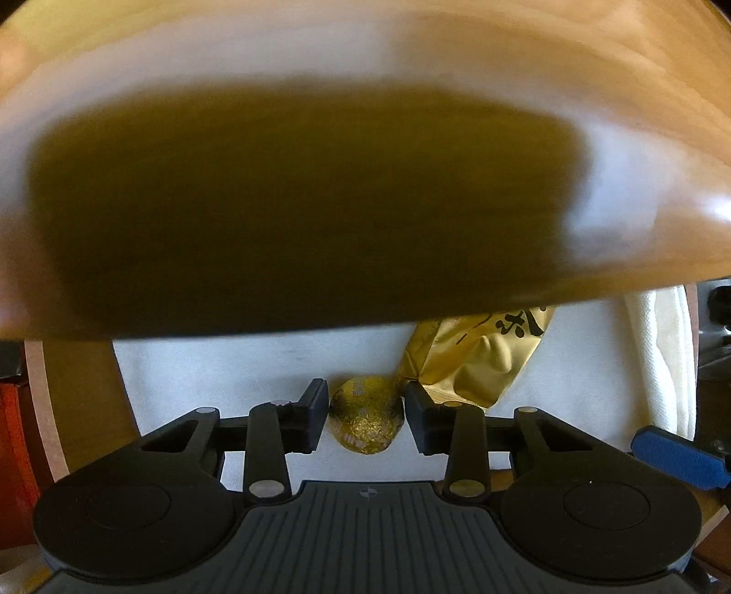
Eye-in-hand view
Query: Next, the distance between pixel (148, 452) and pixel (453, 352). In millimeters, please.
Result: 110 millimeters
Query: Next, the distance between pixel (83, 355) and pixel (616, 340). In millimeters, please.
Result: 260 millimeters
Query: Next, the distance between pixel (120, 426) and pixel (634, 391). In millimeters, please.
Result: 267 millimeters
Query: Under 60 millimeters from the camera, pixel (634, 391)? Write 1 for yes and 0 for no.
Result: 0
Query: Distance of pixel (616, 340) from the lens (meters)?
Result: 0.139 meters
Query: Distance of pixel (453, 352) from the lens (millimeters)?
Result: 130 millimeters
